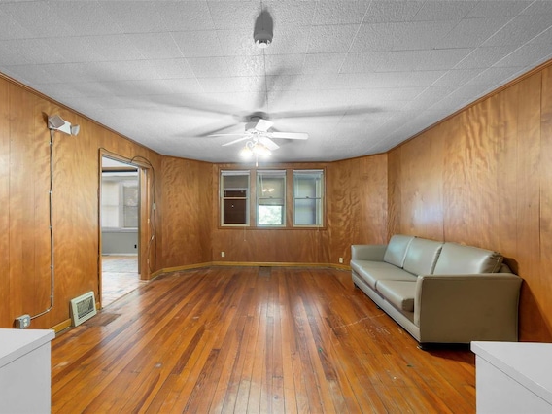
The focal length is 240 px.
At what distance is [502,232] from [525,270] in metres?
0.36

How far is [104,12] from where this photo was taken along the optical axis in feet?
4.55

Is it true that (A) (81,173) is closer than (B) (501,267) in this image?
No

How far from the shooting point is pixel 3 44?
1591 mm

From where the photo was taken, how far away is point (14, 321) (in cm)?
204

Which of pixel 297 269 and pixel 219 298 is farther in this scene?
pixel 297 269

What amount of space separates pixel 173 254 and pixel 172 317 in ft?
7.62

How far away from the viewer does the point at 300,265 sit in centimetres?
553

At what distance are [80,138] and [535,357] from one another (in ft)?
12.7

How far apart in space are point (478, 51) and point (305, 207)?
4.21 meters

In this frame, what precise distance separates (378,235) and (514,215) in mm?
2643

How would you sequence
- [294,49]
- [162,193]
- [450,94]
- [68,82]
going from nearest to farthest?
1. [294,49]
2. [68,82]
3. [450,94]
4. [162,193]

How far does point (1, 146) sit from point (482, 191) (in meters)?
4.45

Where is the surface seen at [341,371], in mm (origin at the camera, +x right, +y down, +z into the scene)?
(509, 1293, 1948)

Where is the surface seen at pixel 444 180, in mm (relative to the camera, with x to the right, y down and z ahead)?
(2119, -339, 3187)

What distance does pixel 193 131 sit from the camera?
342 cm

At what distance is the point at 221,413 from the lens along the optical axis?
152 cm

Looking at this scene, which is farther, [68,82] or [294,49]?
[68,82]

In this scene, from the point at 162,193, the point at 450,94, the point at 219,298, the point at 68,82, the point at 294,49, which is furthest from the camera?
the point at 162,193

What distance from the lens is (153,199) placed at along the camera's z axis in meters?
4.51

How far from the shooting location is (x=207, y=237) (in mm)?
5532

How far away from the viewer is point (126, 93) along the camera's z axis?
2323 mm

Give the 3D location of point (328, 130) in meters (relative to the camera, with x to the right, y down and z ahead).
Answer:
(0.73, -1.07, 3.48)
